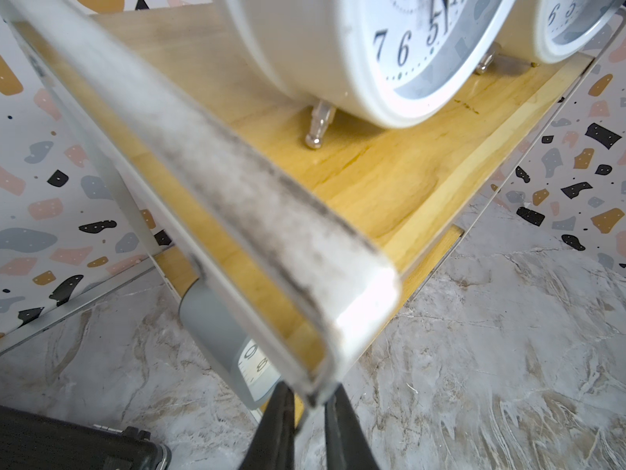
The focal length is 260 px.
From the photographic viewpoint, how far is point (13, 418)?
24.3cm

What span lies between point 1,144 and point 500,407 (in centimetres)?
64.9

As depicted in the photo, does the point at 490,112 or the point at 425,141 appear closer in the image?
the point at 425,141

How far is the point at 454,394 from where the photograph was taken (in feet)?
1.163

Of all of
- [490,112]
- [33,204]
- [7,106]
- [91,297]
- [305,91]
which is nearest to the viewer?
[305,91]

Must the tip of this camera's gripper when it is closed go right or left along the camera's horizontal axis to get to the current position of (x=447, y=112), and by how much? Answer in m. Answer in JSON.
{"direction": "right", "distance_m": 0.058}

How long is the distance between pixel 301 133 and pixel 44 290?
47.6 cm

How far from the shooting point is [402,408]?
336 mm

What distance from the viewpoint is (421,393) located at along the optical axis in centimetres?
35.1

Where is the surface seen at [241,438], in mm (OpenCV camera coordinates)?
(-84, 222, 299)

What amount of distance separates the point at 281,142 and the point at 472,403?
42.3cm

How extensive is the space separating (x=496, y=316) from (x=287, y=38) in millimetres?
517

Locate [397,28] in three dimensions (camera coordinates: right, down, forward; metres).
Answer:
(0.023, -0.052, 0.073)

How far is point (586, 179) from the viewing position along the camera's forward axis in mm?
546

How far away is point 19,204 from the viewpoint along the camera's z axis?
298 millimetres

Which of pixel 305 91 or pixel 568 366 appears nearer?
pixel 305 91

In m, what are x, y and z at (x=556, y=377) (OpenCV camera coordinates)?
(0.361, 0.198, 0.385)

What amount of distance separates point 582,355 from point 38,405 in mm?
755

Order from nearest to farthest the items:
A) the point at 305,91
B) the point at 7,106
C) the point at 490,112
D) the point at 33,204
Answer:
the point at 305,91
the point at 490,112
the point at 7,106
the point at 33,204

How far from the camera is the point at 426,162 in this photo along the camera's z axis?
90 mm

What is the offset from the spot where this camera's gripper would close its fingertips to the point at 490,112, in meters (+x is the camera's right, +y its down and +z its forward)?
(0.079, -0.105, 0.026)

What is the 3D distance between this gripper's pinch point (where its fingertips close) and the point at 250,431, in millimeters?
276

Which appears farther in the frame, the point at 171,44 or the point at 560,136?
the point at 560,136

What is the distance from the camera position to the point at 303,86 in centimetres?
7.4

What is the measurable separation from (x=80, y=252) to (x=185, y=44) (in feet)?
1.255

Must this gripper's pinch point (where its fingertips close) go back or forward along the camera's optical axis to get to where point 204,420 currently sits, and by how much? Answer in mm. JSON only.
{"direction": "forward", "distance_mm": 212}

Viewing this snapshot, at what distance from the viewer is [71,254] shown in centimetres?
36.5
